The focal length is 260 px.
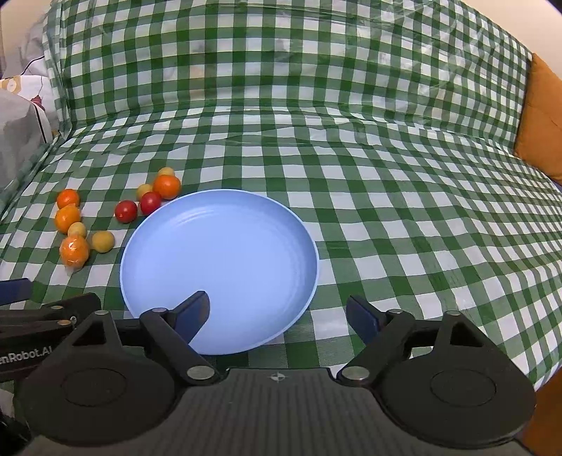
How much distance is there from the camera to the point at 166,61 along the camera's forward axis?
0.446m

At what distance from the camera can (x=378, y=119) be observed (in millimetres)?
558

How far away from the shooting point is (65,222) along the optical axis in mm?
264

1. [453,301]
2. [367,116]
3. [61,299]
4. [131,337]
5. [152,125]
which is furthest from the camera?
[367,116]

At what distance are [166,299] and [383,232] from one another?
10.68 inches

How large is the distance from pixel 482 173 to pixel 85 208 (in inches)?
31.60

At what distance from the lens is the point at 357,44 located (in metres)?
0.462

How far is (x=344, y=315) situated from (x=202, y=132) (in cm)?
40.1

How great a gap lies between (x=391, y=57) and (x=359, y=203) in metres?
0.425

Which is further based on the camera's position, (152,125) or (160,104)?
(160,104)

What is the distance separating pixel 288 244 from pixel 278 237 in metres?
0.015

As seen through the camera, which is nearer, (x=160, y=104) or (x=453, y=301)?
(x=453, y=301)

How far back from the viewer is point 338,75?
20.24 inches

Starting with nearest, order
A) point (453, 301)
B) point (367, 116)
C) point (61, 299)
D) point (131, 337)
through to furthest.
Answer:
point (131, 337), point (61, 299), point (453, 301), point (367, 116)

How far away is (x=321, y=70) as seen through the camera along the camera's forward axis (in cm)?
50.4

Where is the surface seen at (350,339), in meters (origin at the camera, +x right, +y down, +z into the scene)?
(0.067, 0.098, 0.227)

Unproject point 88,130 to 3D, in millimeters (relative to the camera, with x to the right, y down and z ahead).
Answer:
(-450, -248, 466)

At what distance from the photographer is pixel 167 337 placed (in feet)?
0.234

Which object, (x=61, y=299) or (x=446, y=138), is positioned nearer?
(x=61, y=299)

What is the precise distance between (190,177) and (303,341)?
277mm

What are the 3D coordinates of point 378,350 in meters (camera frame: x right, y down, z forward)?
(0.028, 0.033, 0.066)

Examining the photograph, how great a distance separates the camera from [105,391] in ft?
0.138

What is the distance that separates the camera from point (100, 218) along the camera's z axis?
30.5 cm
